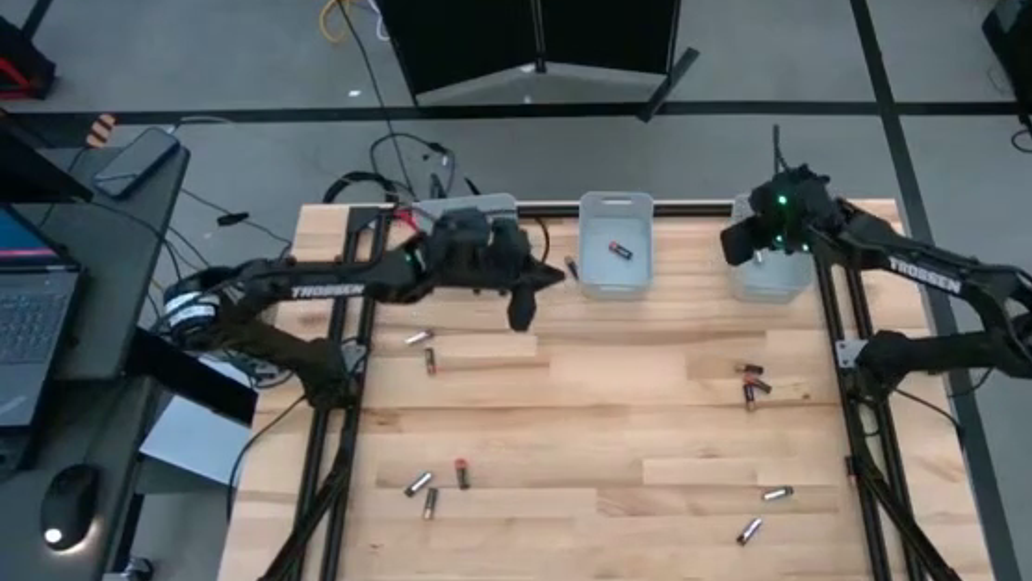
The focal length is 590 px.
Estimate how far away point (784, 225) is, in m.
0.908
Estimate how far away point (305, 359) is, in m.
0.859
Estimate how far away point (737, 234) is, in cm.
93.5
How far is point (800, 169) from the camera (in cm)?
85.0
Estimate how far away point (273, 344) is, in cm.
79.5
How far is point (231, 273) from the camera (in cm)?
70.4
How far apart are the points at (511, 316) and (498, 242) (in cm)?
11.0
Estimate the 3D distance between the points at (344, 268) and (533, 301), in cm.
25.5
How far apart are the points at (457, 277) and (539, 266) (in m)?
0.134
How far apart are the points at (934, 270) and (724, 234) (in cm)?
31.0
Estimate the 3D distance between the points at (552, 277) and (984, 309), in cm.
57.4
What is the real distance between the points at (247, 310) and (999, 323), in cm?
87.5
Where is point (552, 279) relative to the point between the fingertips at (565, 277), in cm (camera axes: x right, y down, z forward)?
-1.9, 0.4, -2.4
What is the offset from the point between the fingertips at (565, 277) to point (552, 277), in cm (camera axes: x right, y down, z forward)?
-1.9, 0.1, -2.6
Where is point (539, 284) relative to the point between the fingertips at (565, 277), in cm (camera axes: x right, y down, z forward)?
-3.9, 1.2, -2.4
